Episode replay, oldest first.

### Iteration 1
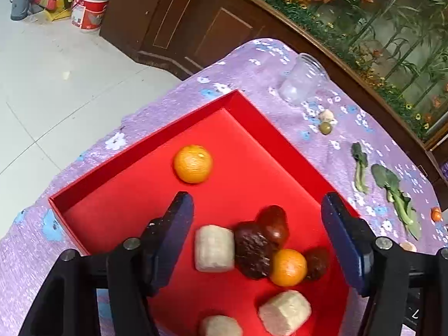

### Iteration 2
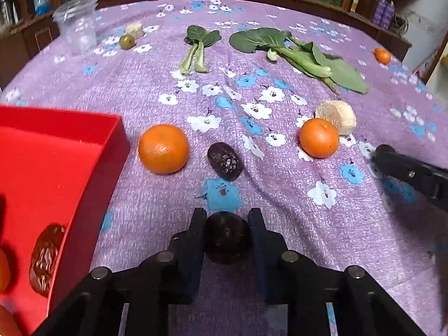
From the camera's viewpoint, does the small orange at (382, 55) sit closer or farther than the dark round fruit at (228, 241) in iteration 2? Farther.
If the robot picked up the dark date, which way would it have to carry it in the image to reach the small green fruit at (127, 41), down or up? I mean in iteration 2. Up.
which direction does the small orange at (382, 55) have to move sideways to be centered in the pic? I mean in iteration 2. Left.
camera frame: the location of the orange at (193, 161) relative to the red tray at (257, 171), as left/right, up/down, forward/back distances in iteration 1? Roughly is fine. 5 cm to the left, 2 cm up, 8 cm back.
